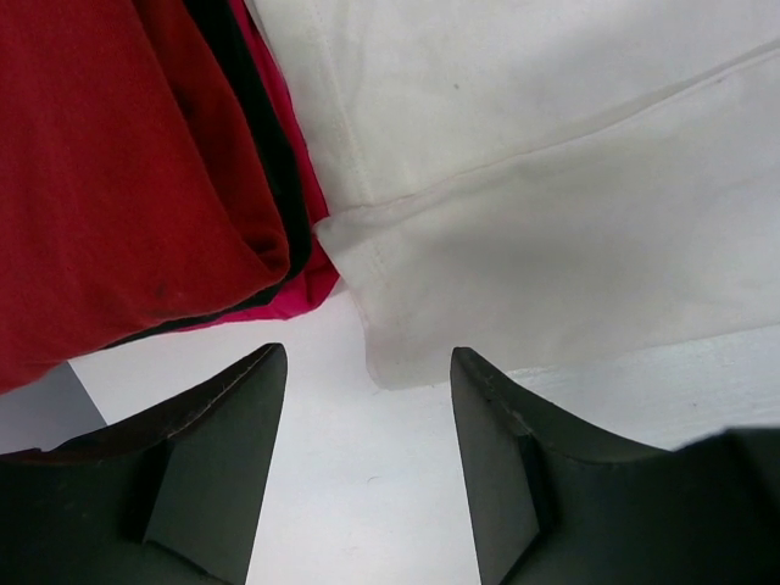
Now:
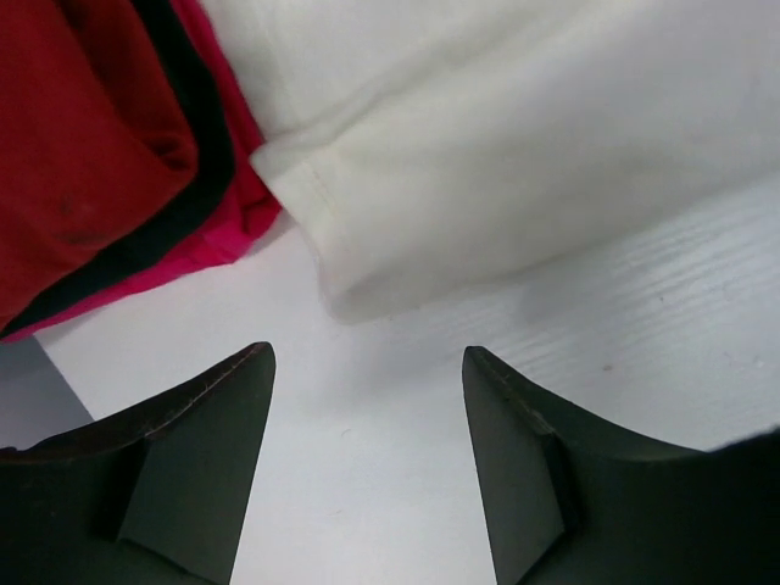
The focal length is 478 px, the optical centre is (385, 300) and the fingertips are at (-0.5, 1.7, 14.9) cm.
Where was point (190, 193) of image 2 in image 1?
[277, 284]
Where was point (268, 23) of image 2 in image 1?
[347, 104]
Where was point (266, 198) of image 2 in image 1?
[326, 265]
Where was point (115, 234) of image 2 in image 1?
[197, 313]
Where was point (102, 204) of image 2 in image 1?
[197, 293]
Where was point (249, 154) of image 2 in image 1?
[315, 223]
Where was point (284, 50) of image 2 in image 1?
[360, 132]
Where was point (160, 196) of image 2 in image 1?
[252, 289]
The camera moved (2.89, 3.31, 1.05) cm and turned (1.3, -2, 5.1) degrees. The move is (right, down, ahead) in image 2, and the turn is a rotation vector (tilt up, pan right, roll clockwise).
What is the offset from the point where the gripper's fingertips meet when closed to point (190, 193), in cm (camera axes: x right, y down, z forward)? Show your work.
Same point in image 1: (277, 284)
Lens distortion: small
Corrected for the turn = (277, 284) rotated by (-1.3, 2, -5.1) degrees = (294, 304)
Shift in y = 304 - 193 = 111 px
Pixels from centre = 304 - 300 = 4 px
Depth = (focal length * move down - pixels from centre * move ahead) / shift = (478 * 3.31 - 4 * 1.05) / 111 = (1582.18 - 4.2) / 111 = 1577.98 / 111 = 14.2 cm
Right of the camera = (x - centre x) * depth / focal length = (190 - 385) * 14.2 / 478 = -5.8 cm
Down from the camera = (y - centre y) * depth / focal length = (193 - 300) * 14.2 / 478 = -3.2 cm
Offset = (right, down, depth) - fingertips = (-5.8, -3.2, 14.2) - (-0.5, 1.7, 14.9) = (-5.3, -4.9, -0.7) cm
Between the fingers? no
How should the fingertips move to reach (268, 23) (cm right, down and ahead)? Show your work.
Same point in image 1: (347, 104)
Lens distortion: small
Corrected for the turn = (347, 104) rotated by (-1.3, 2, -5.1) degrees = (347, 120)
Shift in y = 120 - 23 = 97 px
Pixels from centre = 120 - 300 = -180 px
Depth = (focal length * move down - pixels from centre * move ahead) / shift = (478 * 3.31 - (-180) * 1.05) / 97 = (1582.18 - (-189)) / 97 = 1771.18 / 97 = 18.3 cm
Right of the camera ≈ -4.5 cm
Down from the camera ≈ -10.8 cm
Offset = (right, down, depth) - fingertips = (-4.5, -10.8, 18.3) - (-0.5, 1.7, 14.9) = (-4.0, -12.5, 3.4) cm
Between the fingers? no
